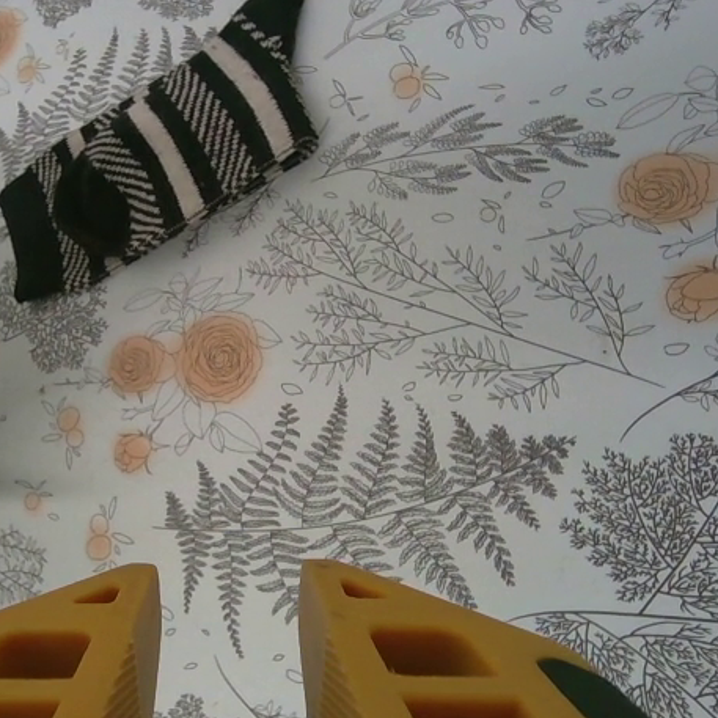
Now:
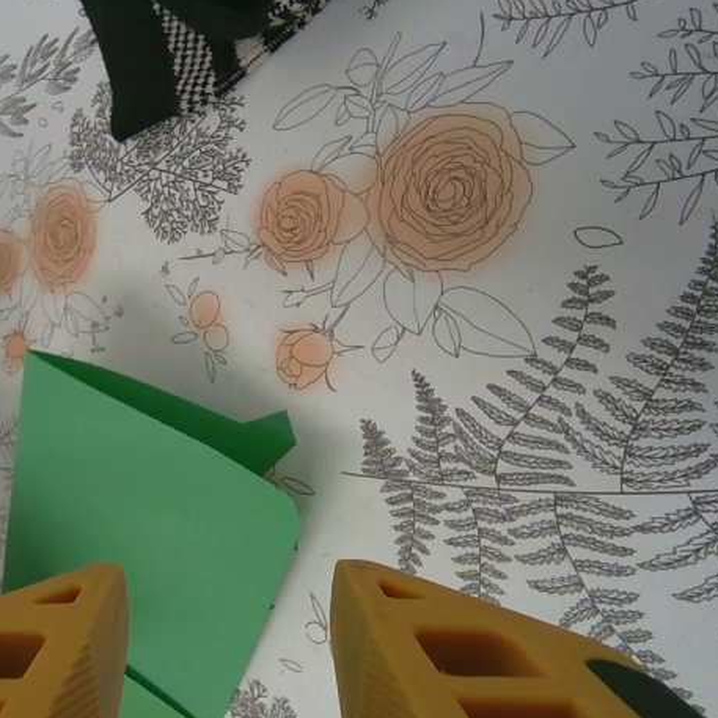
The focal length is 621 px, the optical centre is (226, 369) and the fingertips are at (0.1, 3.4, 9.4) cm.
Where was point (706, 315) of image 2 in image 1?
[337, 431]
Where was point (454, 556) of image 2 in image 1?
[217, 576]
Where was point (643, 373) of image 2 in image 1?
[311, 461]
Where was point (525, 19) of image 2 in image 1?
[260, 274]
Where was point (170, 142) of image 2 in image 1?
[54, 307]
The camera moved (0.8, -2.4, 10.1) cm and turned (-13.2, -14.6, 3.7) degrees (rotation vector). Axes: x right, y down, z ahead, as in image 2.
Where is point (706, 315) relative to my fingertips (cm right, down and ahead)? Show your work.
In image 1: (337, 431)
Lens distortion: small
Without the rotation = (337, 431) rotated by (13.2, 14.6, -3.7) degrees = (513, 272)
Disparity in x = 513 − 706 = -193 px
Pixels from centre = 513 − 226 = 287 px
Depth = (focal length × move right − pixels from centre × move ahead) / disparity = (621 × 0.8 − 287 × 10.1) / (-193) = (496.8 − 2898.7) / (-193) = -2401.9 / (-193) = 12.4 cm
Right of the camera = (x − centre x) × depth / focal length = (706 − 226) × 12.4 / 621 = 9.6 cm
Down from the camera = (y − centre y) × depth / focal length = (315 − 369) × 12.4 / 621 = -1.1 cm
From the fingertips = (right, down, depth) − fingertips = (9.6, -1.1, 12.4) − (0.1, 3.4, 9.4) = (9.5, -4.5, 3.0) cm
Would the fingertips close on that exact spot? no
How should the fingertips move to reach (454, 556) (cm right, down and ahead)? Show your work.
In image 1: (217, 576)
Lens distortion: small
Without the rotation = (217, 576) rotated by (13.2, 14.6, -3.7) degrees = (384, 424)
Disparity in y = 424 − 556 = -132 px
Pixels from centre = 424 − 369 = 55 px
Depth = (focal length × move down − pixels from centre × move ahead) / disparity = (621 × (-2.4) − 55 × 10.1) / (-132) = (-1490.4 − 555.5) / (-132) = -2045.9 / (-132) = 15.5 cm
Right of the camera = (x − centre x) × depth / focal length = (454 − 226) × 15.5 / 621 = 5.7 cm
Down from the camera = (y − centre y) × depth / focal length = (556 − 369) × 15.5 / 621 = 4.7 cm
From the fingertips = (right, down, depth) − fingertips = (5.7, 4.7, 15.5) − (0.1, 3.4, 9.4) = (5.6, 1.3, 6.1) cm
Would the fingertips close on that exact spot? no
